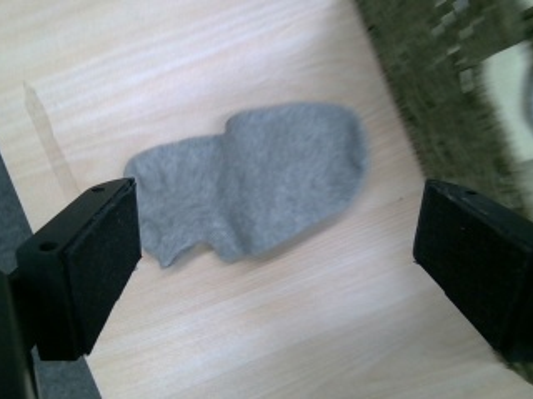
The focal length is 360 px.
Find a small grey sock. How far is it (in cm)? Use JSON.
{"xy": [242, 187], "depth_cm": 22.3}
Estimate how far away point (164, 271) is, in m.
0.224
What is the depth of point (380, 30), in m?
0.206
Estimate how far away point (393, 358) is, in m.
0.224
